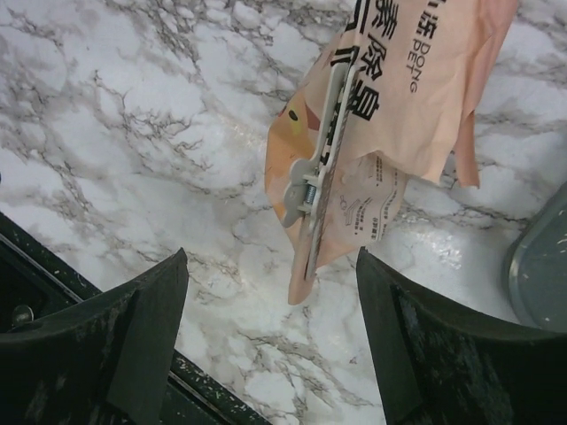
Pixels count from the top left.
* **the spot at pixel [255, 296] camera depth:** 382 millimeters.
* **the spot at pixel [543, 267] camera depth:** 328 millimeters.
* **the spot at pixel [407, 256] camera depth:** 355 millimeters.
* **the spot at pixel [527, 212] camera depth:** 336 millimeters.
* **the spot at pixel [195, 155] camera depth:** 401 millimeters.
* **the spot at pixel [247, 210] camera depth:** 387 millimeters.
